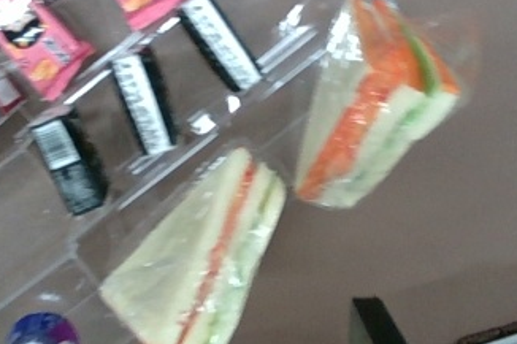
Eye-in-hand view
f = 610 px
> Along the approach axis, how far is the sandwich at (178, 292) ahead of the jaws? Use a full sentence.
In the pointing direction, the distance still to close between the jaws and the sandwich at (178, 292) is 18.4 cm.
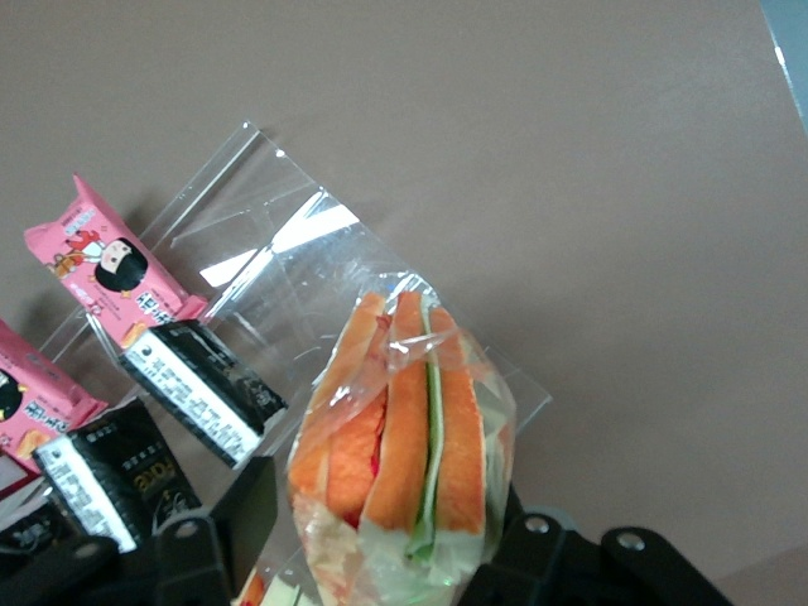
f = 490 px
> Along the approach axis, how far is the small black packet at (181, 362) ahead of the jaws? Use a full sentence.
In the pointing direction, the distance still to close between the jaws and the small black packet at (181, 362) is 6.9 cm.
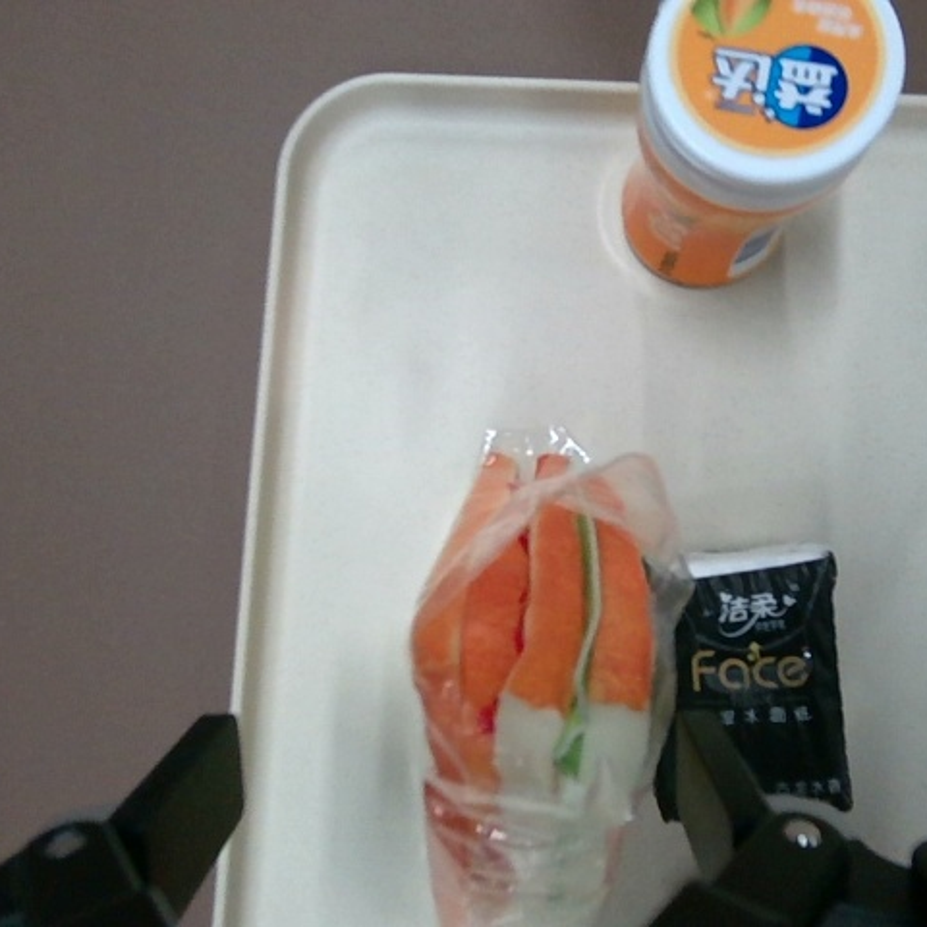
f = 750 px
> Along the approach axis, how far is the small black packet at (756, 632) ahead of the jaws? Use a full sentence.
In the pointing direction, the distance still to close between the jaws and the small black packet at (756, 632) is 4.5 cm.
